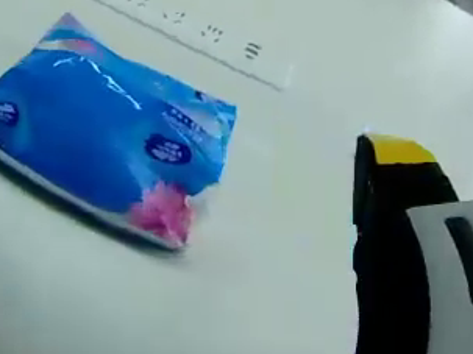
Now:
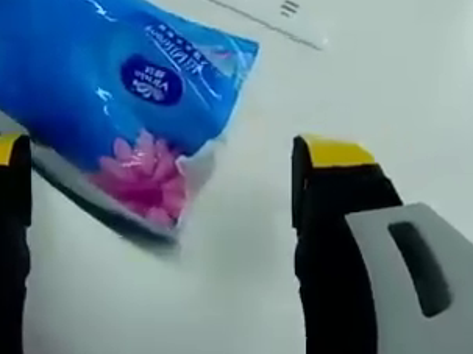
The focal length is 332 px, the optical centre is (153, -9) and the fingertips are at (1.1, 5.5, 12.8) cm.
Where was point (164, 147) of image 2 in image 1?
[173, 190]
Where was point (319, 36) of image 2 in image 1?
[281, 77]
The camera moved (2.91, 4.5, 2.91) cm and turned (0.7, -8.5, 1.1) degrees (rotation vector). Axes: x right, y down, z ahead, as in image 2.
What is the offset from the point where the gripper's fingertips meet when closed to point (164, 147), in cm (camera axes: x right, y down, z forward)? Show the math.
Same point in image 1: (173, 190)
Lens distortion: too large to triangulate
Depth by eye ≈ 10.6 cm
Right of the camera ≈ 0.4 cm
Down from the camera ≈ 5.4 cm
From the fingertips = (right, down, depth) - fingertips = (0.4, 5.4, 10.6) - (1.1, 5.5, 12.8) = (-0.7, -0.1, -2.2) cm
Between the fingers? yes
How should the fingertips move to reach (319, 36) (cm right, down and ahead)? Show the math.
Same point in image 1: (281, 77)
Lens distortion: too large to triangulate
Depth by eye ≈ 22.9 cm
Right of the camera ≈ 12.7 cm
Down from the camera ≈ 3.4 cm
From the fingertips = (right, down, depth) - fingertips = (12.7, 3.4, 22.9) - (1.1, 5.5, 12.8) = (11.6, -2.1, 10.1) cm
Between the fingers? no
